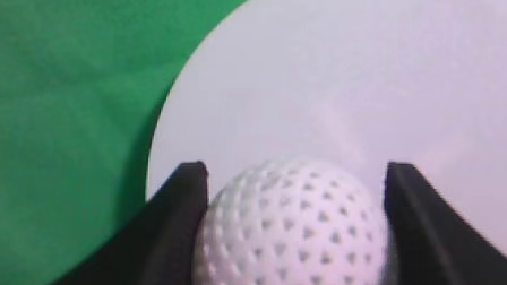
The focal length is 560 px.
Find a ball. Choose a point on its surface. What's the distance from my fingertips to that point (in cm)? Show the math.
Where the fingertips would meet: at (300, 207), depth ≈ 12.0 cm
Ball: at (295, 261), depth ≈ 9.1 cm
Ahead = object depth - fingertip depth = 9.1 - 12.0 = -2.9 cm
Right of the fingertips ≈ -0.1 cm
Down from the fingertips ≈ 0.1 cm
Total distance = sqrt(ahead^2 + right^2 + down^2) = sqrt((-2.9)^2 + (-0.1)^2 + 0.1^2) = 2.9 cm
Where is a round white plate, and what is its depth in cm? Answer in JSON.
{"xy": [361, 66], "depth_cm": 14.7}
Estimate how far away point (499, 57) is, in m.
0.142
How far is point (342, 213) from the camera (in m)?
0.096
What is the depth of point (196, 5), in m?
0.167
